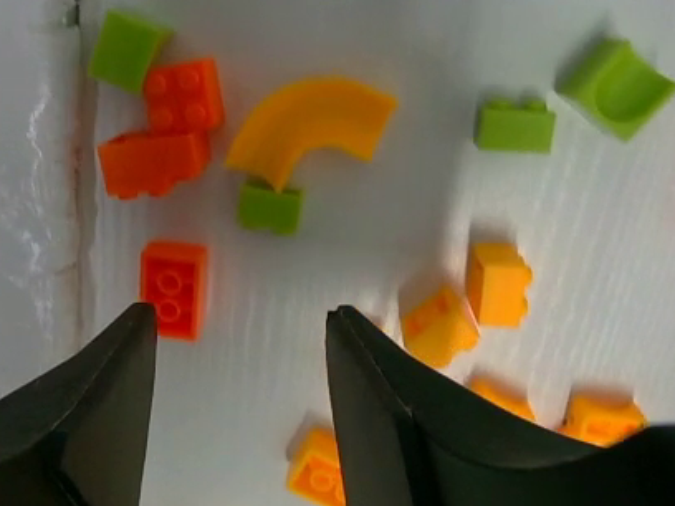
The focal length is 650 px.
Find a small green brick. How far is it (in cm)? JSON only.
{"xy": [131, 42], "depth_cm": 14.9}
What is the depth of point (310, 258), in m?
0.171
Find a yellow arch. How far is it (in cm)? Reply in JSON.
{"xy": [330, 109], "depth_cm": 15.4}
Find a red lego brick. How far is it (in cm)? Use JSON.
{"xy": [171, 265], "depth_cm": 16.9}
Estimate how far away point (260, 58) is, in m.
0.157
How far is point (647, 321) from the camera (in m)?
0.163
